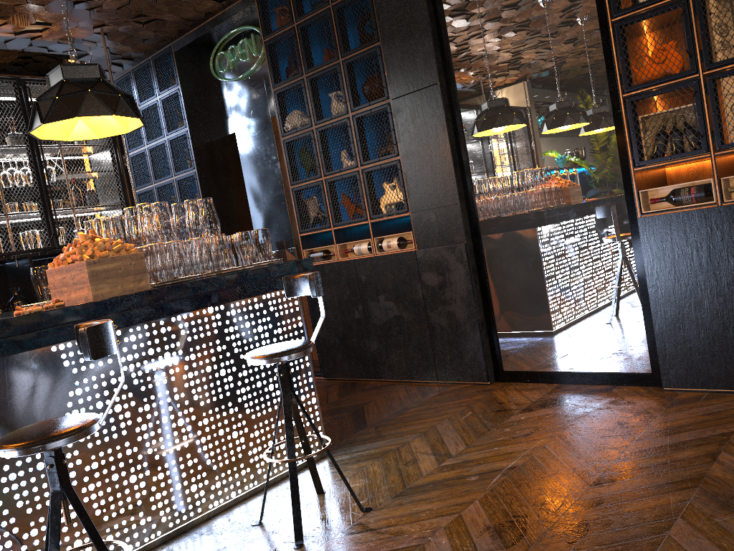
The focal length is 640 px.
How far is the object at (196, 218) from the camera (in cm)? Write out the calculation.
Edge pixels: (193, 198), (198, 237)
True size ≈ 20.8 cm
Apparent size = √((198 − 193)² + (237 − 198)²) = 39 px
Distance = focal length × true size / apparent size = 640 × 20.8 / 39 = 341.3 cm
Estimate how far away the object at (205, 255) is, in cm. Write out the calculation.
Edge pixels: (202, 237), (208, 273)
True size ≈ 19.6 cm
Apparent size = √((208 − 202)² + (273 − 237)²) = 36 px
Distance = focal length × true size / apparent size = 640 × 19.6 / 36 = 348.4 cm
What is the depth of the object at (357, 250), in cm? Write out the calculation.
Edge pixels: (337, 252), (372, 247)
True size ≈ 29.4 cm
Apparent size = √((372 − 337)² + (252 − 247)²) = 35 px
Distance = focal length × true size / apparent size = 640 × 29.4 / 35 = 537.6 cm
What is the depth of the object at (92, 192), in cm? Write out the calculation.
Edge pixels: (88, 179), (93, 207)
True size ≈ 27.0 cm
Apparent size = √((93 − 88)² + (207 − 179)²) = 28 px
Distance = focal length × true size / apparent size = 640 × 27.0 / 28 = 617.1 cm
